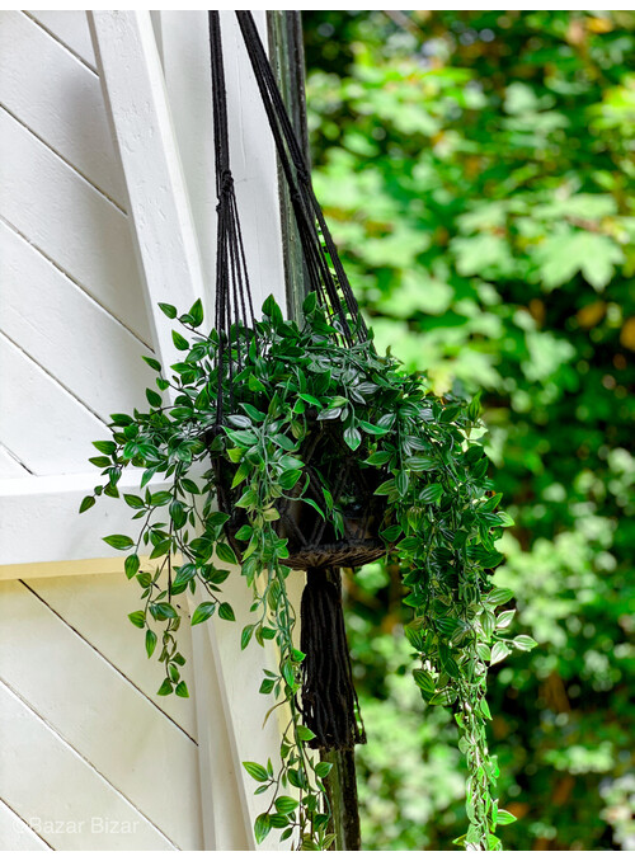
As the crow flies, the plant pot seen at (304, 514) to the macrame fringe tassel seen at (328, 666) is 0.6 ft.
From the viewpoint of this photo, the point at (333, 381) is 4.2 ft away.
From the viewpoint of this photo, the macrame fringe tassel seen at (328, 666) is 4.5 ft away.
